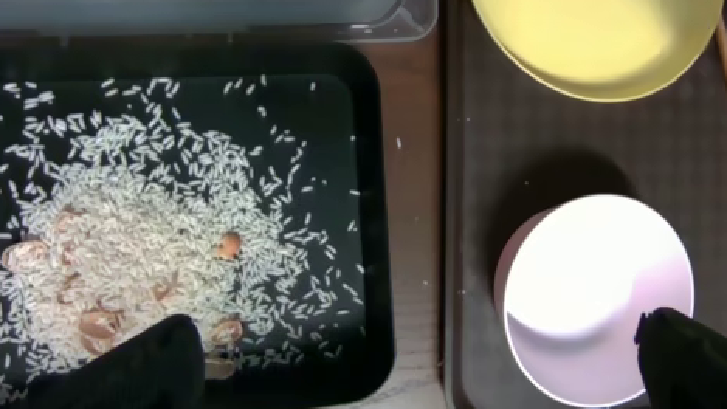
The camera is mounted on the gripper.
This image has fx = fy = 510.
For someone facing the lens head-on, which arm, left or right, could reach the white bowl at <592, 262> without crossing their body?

left

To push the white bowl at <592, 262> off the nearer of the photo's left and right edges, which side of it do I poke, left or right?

left

